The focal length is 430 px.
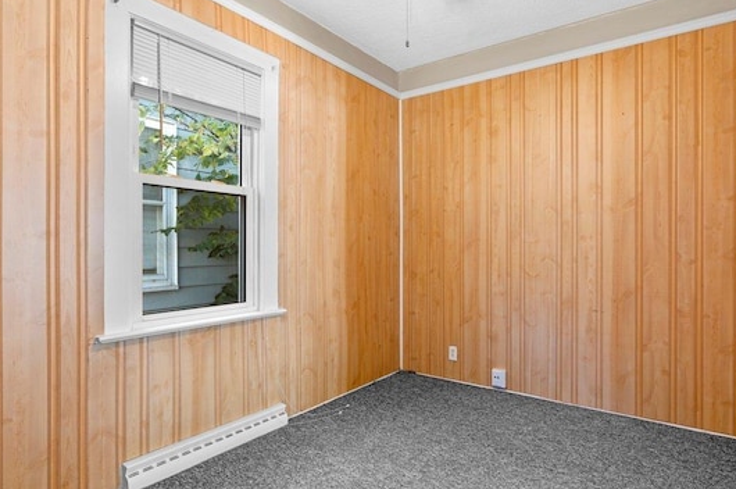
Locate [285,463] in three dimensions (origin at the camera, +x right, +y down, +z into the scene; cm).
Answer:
(-41, 110, 217)

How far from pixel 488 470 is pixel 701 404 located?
1.42 m

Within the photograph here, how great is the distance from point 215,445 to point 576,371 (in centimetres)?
230

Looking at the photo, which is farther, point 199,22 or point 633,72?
point 633,72

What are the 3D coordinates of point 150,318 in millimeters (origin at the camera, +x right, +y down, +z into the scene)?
(-1049, 361, 2110)

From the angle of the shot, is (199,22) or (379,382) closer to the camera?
(199,22)

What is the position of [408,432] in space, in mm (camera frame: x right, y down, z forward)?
(242, 1107, 2514)

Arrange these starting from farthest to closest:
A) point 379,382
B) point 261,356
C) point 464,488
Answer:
point 379,382
point 261,356
point 464,488

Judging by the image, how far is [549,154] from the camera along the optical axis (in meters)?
3.01

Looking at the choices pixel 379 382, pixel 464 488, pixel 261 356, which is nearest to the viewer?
pixel 464 488

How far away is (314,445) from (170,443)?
2.39 feet

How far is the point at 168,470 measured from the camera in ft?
6.71

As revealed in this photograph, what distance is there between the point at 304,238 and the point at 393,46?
1.61 meters

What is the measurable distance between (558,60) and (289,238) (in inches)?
86.7

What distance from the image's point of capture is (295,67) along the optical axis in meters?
2.80

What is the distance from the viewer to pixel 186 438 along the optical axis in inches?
86.4

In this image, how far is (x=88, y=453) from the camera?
1849 millimetres

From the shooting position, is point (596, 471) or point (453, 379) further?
point (453, 379)

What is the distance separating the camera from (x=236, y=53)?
2.43 metres

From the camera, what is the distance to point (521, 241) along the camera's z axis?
10.3 feet

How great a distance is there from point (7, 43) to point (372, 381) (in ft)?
9.49

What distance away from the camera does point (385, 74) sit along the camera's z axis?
3.59m

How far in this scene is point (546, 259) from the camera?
9.90ft
